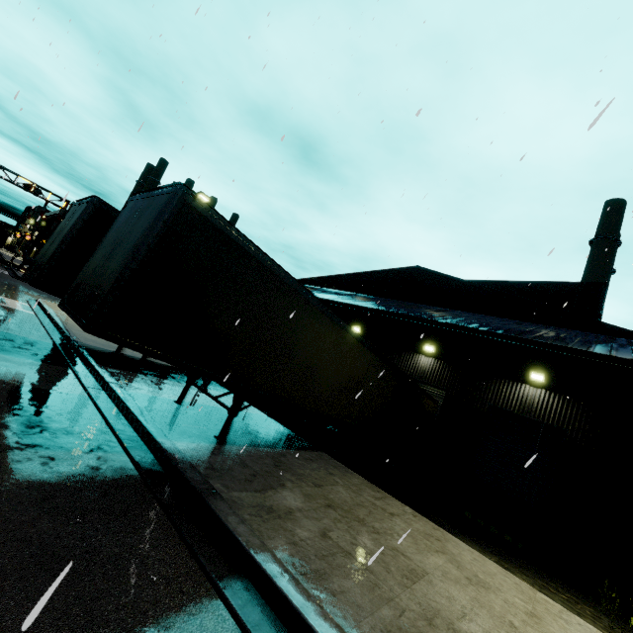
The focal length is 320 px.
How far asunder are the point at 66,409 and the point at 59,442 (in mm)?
1495

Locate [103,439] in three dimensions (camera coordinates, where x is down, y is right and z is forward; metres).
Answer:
(2.19, -3.79, 5.63)

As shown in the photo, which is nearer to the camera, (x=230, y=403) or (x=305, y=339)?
(x=305, y=339)

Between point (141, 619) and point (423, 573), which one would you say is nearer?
point (141, 619)

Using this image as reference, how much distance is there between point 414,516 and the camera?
725 centimetres

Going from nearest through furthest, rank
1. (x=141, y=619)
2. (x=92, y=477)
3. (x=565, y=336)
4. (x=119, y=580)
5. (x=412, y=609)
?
(x=141, y=619), (x=119, y=580), (x=412, y=609), (x=92, y=477), (x=565, y=336)

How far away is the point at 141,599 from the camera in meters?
2.96

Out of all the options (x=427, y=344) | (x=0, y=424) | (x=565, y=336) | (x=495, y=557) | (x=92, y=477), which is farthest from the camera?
(x=427, y=344)

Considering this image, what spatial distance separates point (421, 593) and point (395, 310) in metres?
10.4

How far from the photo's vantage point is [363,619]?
3.44 m

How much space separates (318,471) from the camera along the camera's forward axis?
772 cm

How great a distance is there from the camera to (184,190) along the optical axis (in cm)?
545

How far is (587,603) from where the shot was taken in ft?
27.6

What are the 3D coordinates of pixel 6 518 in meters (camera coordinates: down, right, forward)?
(2.07, -3.17, 3.24)

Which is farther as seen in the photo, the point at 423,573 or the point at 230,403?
the point at 230,403

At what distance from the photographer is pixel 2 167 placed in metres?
31.0

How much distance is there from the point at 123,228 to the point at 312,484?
646 cm

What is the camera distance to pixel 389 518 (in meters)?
6.53

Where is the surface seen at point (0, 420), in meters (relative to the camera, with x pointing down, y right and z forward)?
(1.63, -4.92, 4.93)

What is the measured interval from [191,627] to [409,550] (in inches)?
157

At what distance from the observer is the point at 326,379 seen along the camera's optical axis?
362 inches

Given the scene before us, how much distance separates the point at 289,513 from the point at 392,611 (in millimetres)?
1911

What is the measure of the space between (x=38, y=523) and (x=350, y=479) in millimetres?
6408
